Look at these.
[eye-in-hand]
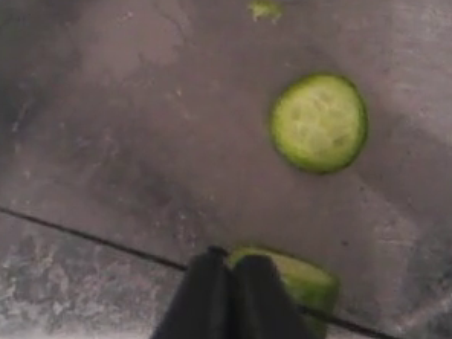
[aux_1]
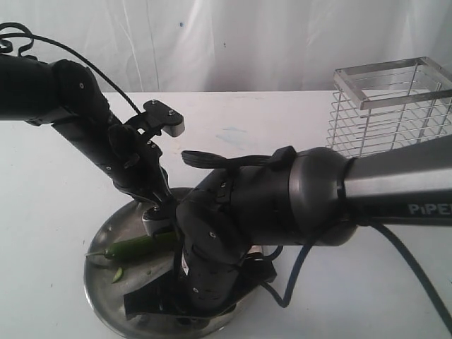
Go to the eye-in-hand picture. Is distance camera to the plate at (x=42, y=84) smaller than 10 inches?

yes

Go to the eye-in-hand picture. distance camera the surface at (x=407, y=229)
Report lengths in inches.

The depth is 7.8 inches.

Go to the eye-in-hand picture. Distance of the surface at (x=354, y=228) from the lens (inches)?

The camera is 7.7 inches from the surface at (x=354, y=228).

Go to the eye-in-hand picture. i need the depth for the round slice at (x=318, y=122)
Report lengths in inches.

I'd estimate 7.6 inches.

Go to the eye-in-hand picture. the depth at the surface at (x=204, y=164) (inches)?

7.7 inches or so.

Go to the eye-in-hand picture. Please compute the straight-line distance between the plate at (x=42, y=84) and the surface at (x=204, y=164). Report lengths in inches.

Around 1.8 inches.

